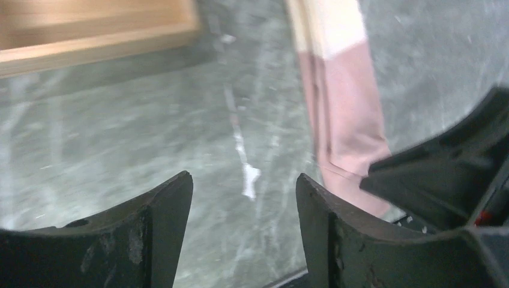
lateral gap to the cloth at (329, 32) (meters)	right 0.080
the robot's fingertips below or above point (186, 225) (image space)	above
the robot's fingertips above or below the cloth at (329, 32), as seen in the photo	below
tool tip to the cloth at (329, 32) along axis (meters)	0.170
